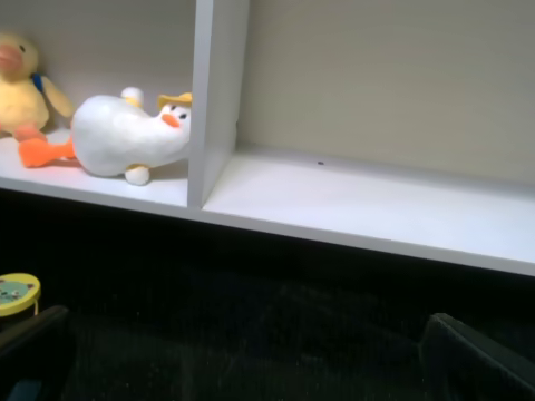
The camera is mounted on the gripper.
* **the duck depth:** 39.8 cm
* **fingertips to the drum:** 29.5 cm
* **the duck lateral displacement:** left by 27.3 cm
* **the bird depth value:** 32.8 cm
* **the bird left-right relation to gripper:** left
